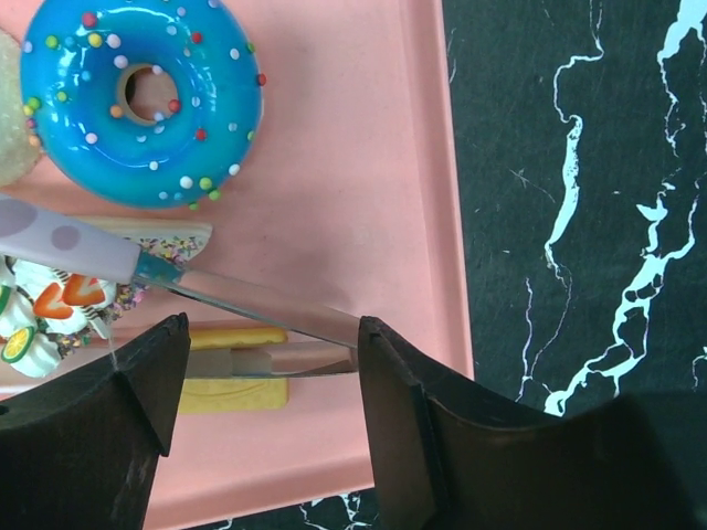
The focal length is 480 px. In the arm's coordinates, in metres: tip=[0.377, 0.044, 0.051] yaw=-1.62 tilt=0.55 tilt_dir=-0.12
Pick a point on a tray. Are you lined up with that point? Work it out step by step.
Tray: pixel (334, 215)
Where the gripper would land: (269, 326)
Gap right in the image ≈ 0.025 m
Gap up in the image ≈ 0.027 m
Image right, in the arm's axes = (cos(yaw), sin(yaw)) = (cos(-1.62), sin(-1.62)) = (-0.049, -0.999)
Image up, in the arm's axes = (-sin(yaw), cos(yaw)) = (0.999, -0.049)
Move = gap right * image right + gap up * image up = 0.025 * (-0.049, -0.999) + 0.027 * (0.999, -0.049) = (0.026, -0.026) m
Target = tip + move = (0.377, 0.044) + (0.026, -0.026) = (0.403, 0.018) m
Length of the move = sqrt(0.026^2 + (-0.026)^2) = 0.037 m
Lined up (within 0.02 m)? 0.037 >= 0.02, so no
